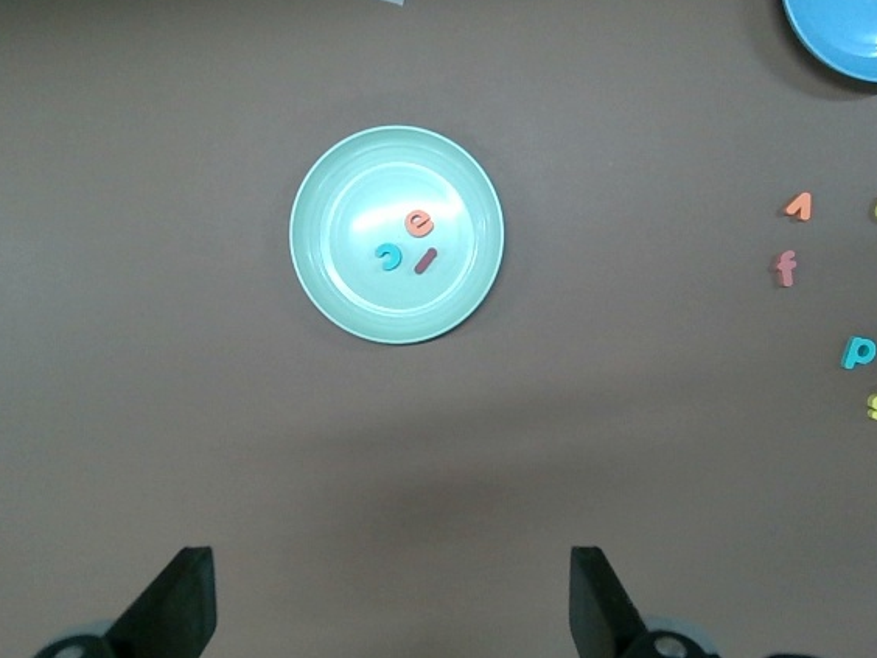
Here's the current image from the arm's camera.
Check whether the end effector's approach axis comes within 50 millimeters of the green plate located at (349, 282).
no
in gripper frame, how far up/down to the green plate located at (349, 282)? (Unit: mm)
Shift 73 millimeters up.
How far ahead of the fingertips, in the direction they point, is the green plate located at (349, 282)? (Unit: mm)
415 millimeters more.
